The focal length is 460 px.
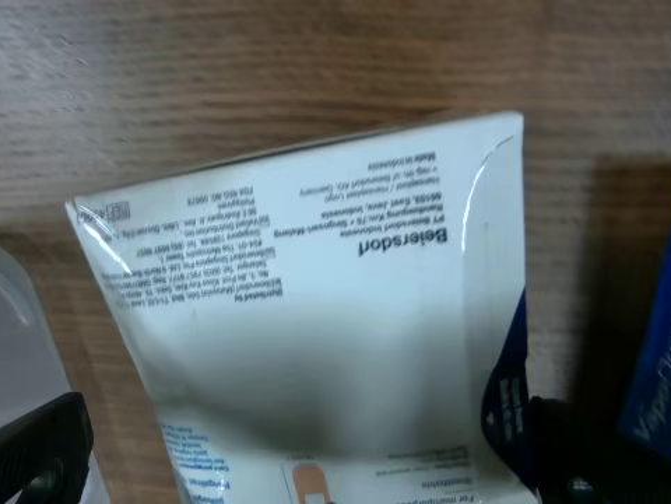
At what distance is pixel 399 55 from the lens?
4.04 inches

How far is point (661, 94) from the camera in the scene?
4.03 inches

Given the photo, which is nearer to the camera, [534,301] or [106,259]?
[106,259]

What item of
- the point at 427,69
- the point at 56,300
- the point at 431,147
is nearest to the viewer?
the point at 431,147

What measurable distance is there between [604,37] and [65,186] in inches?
5.31

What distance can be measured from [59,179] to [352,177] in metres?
0.087

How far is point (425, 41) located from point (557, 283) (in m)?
0.068

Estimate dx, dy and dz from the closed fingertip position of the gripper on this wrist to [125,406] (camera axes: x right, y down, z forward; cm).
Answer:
(-6.2, 1.4, 4.4)

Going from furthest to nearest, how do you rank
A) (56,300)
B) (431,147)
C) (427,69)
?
(56,300) > (427,69) > (431,147)

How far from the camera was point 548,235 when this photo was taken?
114 mm

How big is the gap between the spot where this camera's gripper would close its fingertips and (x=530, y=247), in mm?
67

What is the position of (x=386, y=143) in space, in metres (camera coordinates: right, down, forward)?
(0.008, -0.017, 0.073)

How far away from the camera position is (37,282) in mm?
127

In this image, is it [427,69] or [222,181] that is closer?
[222,181]

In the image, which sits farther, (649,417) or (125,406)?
(125,406)

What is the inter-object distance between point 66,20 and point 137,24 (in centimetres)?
1.8

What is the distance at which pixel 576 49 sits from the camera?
10.0 centimetres

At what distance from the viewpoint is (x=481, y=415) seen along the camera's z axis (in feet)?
0.289

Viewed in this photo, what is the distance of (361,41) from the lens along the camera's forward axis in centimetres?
10.2

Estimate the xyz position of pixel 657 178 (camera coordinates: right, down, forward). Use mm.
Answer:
(75, -17, 108)

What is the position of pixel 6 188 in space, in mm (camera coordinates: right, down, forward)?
(-89, -17, 119)

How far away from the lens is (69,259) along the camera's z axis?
12.4 cm

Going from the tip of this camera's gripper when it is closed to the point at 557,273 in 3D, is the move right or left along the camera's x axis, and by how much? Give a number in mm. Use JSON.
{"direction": "right", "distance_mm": 60}

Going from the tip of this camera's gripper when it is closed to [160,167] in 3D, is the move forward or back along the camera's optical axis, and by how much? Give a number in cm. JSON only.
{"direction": "forward", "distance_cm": 1.9}

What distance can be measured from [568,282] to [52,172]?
137 millimetres

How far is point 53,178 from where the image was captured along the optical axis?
11.7 centimetres

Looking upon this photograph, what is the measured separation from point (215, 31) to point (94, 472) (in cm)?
14.2
